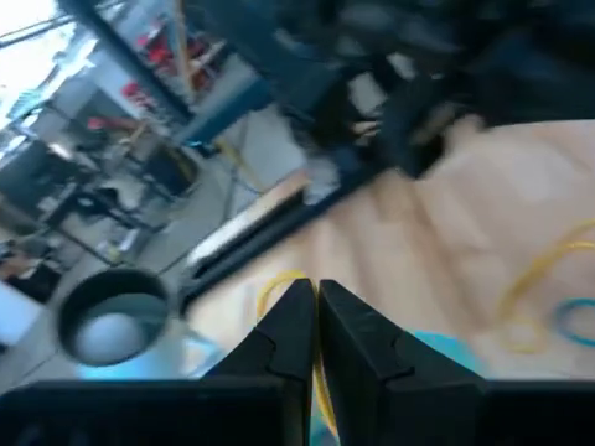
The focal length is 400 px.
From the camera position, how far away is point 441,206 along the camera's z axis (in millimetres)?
420

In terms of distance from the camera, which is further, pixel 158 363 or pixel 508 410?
pixel 158 363

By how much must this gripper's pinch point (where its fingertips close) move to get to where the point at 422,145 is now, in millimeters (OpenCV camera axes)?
(67, -65, 128)

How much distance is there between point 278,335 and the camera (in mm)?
72

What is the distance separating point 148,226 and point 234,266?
3.81 m

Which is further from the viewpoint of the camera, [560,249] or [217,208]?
[217,208]

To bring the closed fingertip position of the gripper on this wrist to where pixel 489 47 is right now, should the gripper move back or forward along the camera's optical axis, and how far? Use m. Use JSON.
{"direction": "forward", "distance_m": 0.113}

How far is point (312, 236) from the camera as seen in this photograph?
0.55 m

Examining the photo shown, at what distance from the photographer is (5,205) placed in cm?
386.6

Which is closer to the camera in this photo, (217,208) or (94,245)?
(217,208)

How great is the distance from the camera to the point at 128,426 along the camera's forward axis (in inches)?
1.36

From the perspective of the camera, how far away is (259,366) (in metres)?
0.06

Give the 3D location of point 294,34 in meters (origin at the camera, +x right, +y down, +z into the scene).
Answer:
(-0.003, -0.156, 0.331)

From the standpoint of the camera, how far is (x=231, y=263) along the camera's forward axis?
630 mm

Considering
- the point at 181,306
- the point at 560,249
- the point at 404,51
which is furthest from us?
the point at 181,306

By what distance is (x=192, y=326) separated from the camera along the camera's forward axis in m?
0.61

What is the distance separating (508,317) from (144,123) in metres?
4.11

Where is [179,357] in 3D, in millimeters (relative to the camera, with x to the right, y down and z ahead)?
(-127, 144, 420)

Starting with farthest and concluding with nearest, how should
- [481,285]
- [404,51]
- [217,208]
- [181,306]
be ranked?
[217,208] > [181,306] > [481,285] > [404,51]

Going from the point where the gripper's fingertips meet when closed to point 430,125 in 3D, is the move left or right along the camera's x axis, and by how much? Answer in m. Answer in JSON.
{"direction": "right", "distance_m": 0.070}

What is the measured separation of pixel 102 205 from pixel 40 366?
1.58 meters

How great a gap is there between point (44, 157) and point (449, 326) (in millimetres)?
4159

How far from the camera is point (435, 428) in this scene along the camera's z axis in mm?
45

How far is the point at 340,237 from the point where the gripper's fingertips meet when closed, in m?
0.40

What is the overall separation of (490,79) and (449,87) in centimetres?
2.1

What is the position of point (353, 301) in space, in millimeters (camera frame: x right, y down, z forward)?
(12, 18, 90)

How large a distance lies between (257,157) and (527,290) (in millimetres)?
3049
